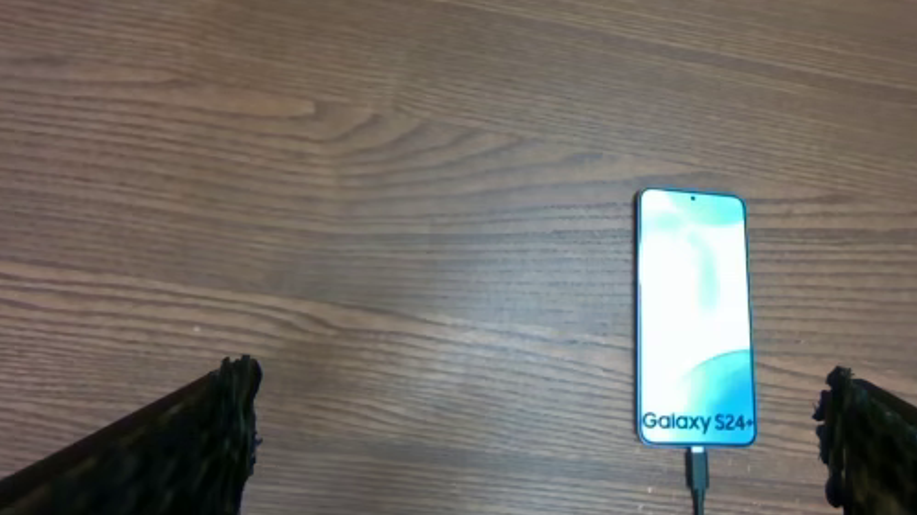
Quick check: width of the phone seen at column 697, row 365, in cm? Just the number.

7.4

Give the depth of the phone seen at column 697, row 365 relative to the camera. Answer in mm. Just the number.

365

